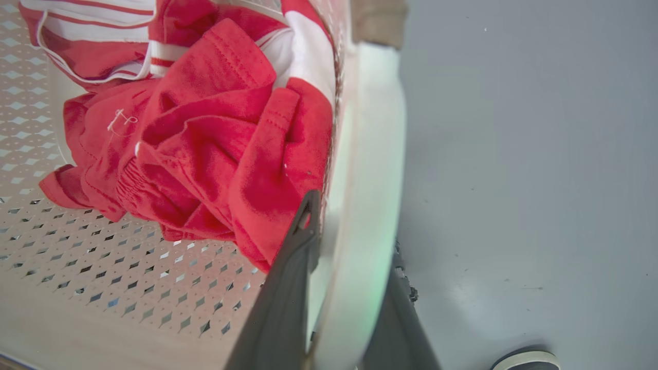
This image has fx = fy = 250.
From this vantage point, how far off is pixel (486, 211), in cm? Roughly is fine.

About 42 centimeters

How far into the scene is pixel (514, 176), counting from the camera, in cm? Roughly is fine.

About 40 centimeters

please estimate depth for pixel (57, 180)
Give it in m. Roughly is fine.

About 0.22 meters

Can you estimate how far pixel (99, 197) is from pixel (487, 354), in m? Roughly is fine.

About 0.72 meters

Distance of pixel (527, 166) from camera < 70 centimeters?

Yes

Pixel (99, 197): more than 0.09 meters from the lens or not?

Yes

